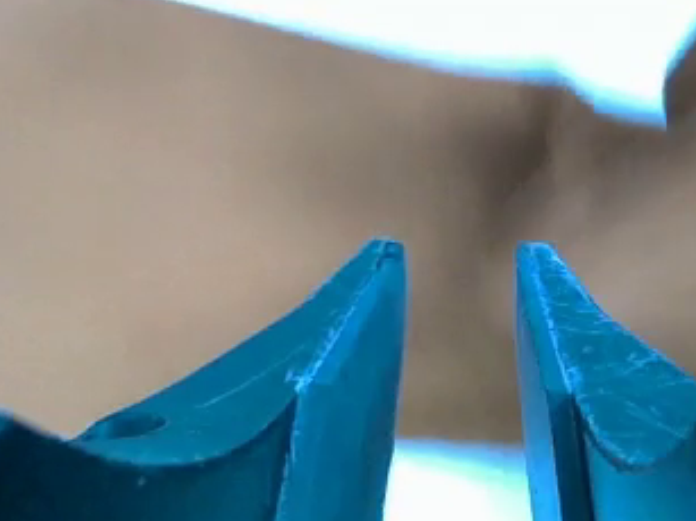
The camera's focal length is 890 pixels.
### Based on this photo, what's the distance between the spot at pixel (416, 12) and the brown cloth located at (100, 175)? Round it.
8in

### Hey, which is nearer the camera, the spot at pixel (137, 195) or the spot at pixel (370, 338)?
The spot at pixel (370, 338)

### Looking at this photo, what's the depth of the brown cloth located at (100, 175)? Round it.
16in

### Answer this for the image: the spot at pixel (153, 130) closer to the camera than the spot at pixel (416, 12)? Answer yes or no.
Yes

### From where this photo was taken, how far away is the spot at pixel (39, 370)? Round it.
15in

### How far does the camera sit from the spot at pixel (39, 148)? Round it.
15in

